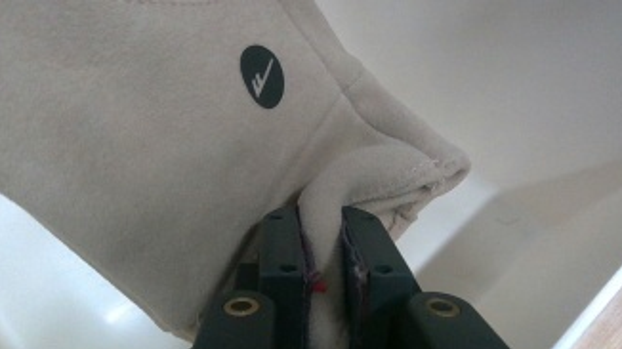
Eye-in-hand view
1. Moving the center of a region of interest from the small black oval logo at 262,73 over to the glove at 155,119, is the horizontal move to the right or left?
left
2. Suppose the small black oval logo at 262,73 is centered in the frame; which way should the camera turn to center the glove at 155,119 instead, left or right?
left
